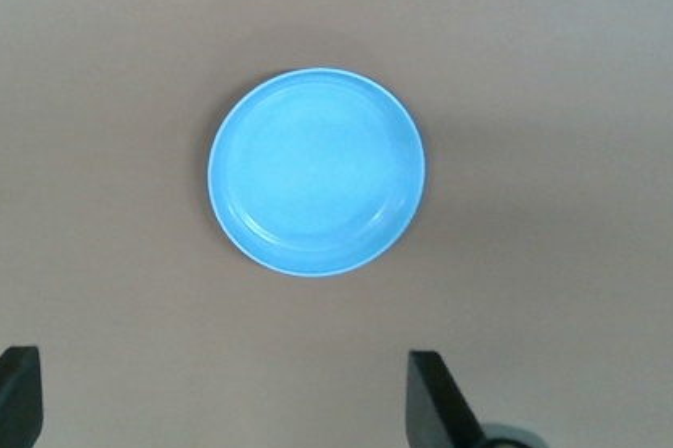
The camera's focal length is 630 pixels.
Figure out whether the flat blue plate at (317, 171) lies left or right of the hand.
Right, I think.
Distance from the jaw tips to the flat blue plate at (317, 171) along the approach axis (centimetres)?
Something like 41.9 cm.
